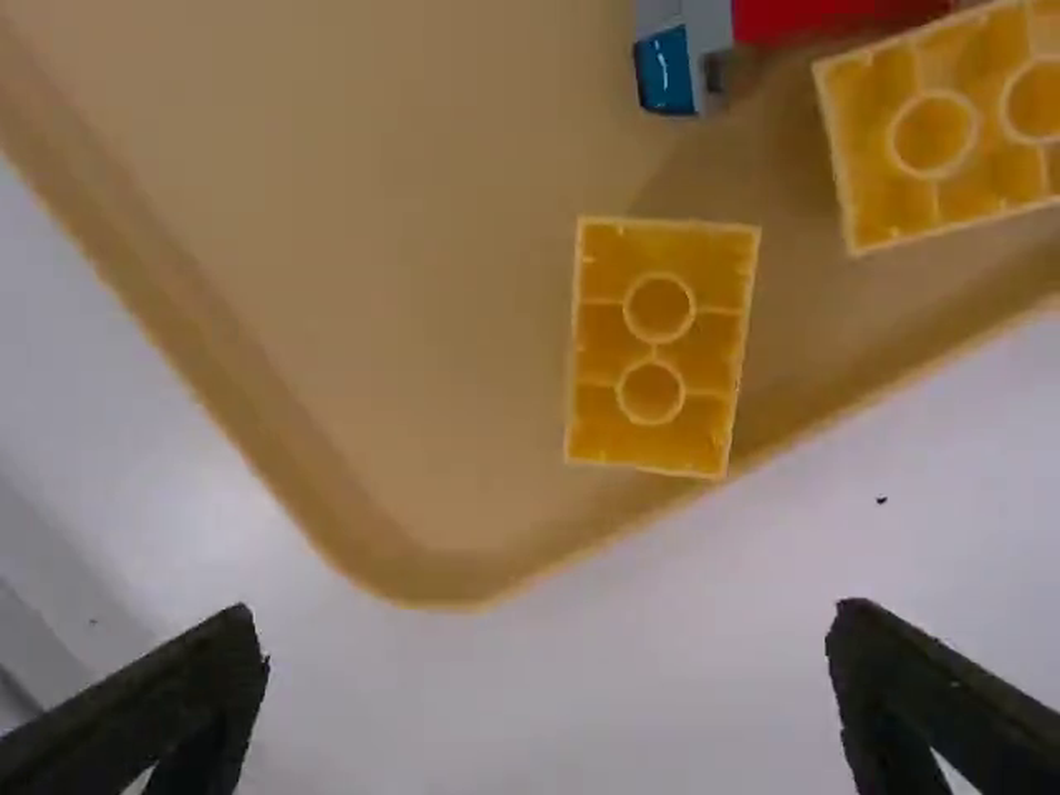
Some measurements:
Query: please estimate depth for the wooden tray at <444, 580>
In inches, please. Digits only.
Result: 6.7
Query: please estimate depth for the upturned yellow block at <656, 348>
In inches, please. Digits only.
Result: 5.0
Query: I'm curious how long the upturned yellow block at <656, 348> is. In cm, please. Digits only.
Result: 4.8
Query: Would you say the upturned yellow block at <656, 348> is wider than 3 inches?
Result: no
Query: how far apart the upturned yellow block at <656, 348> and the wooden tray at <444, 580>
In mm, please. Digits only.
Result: 88
